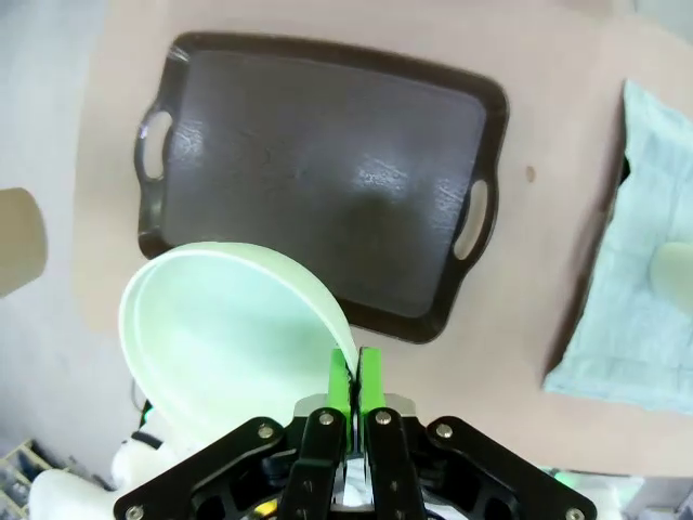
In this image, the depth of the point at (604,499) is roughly 54.8 centimetres.
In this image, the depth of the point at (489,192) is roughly 36.1 centimetres.
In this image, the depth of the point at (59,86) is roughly 133.5 centimetres.
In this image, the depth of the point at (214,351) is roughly 17.1 centimetres.
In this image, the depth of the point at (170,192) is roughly 45.3 centimetres.
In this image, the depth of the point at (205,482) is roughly 8.0 centimetres.
